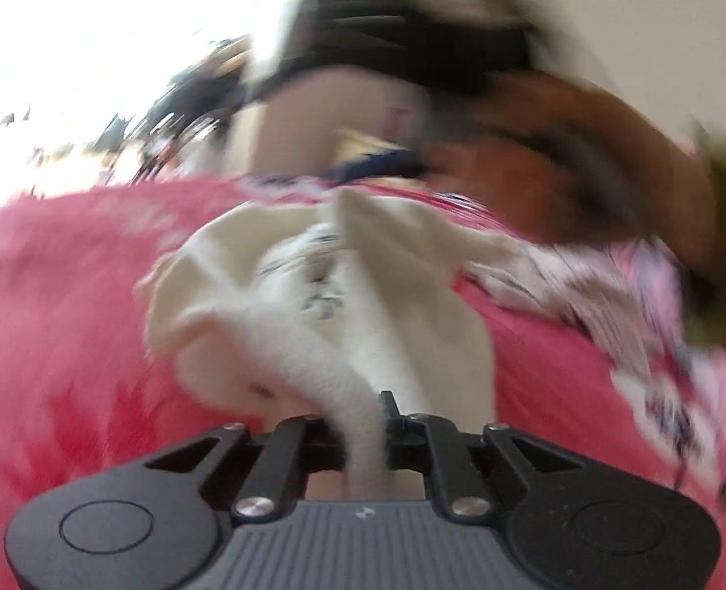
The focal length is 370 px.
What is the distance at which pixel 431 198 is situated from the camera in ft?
3.178

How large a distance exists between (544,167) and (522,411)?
10.18 inches

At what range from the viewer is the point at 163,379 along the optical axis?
0.776ft

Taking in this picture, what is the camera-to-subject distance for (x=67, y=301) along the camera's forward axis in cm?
26.2

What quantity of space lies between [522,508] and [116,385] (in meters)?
0.263

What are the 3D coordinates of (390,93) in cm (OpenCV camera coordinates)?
(13.8, -103.6, 167.3)

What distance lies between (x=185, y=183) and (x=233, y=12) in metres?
2.452

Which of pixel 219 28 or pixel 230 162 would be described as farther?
pixel 219 28

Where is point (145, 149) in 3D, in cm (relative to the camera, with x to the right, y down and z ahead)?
(-122.7, -84.3, 169.5)

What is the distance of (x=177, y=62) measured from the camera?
7.501 feet

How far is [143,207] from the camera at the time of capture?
45.9cm

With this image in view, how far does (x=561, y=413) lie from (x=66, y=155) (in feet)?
10.677

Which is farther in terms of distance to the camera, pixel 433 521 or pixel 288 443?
pixel 288 443

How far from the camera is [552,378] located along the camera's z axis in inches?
15.26

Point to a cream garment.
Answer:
(311, 283)

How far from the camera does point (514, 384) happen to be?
0.358 m

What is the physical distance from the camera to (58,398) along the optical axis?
0.183 metres

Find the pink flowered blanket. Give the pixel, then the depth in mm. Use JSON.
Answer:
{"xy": [67, 298], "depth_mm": 265}

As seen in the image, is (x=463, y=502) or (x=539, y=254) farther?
(x=539, y=254)
